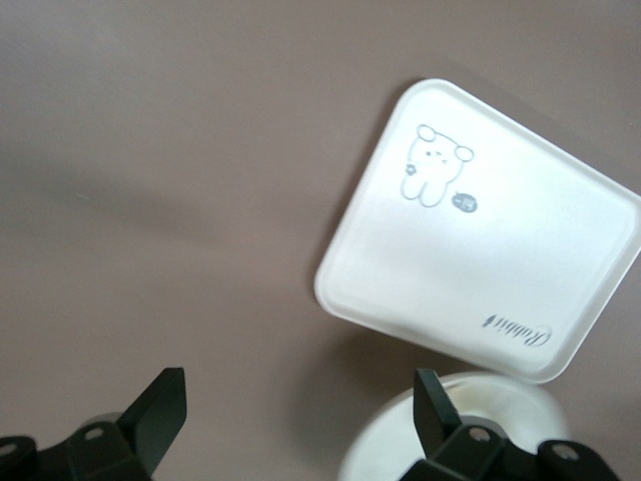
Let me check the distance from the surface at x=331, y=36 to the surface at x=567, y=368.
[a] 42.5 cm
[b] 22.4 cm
a
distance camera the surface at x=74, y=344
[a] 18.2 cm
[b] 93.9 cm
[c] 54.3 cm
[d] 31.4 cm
d
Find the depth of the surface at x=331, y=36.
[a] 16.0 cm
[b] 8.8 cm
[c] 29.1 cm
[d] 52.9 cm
c
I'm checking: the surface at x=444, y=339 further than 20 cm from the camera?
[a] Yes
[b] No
a
